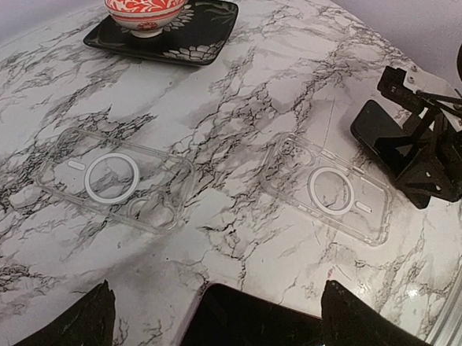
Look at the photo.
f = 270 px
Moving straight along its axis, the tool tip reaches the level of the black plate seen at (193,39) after 33.4 cm.
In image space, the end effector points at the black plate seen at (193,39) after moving up.
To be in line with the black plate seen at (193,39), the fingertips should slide 3.4 cm left.
